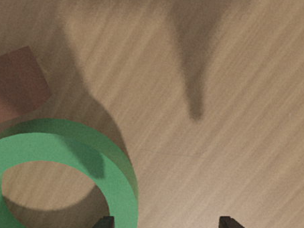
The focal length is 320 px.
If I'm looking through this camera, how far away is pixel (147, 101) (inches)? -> 7.7 inches
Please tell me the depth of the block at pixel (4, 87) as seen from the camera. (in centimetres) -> 15.9 centimetres
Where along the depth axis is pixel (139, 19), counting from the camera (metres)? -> 0.179 metres
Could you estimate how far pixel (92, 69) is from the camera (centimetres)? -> 18.7 centimetres
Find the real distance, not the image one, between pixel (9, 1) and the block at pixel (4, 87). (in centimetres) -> 5.0 centimetres
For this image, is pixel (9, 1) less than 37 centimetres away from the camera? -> yep
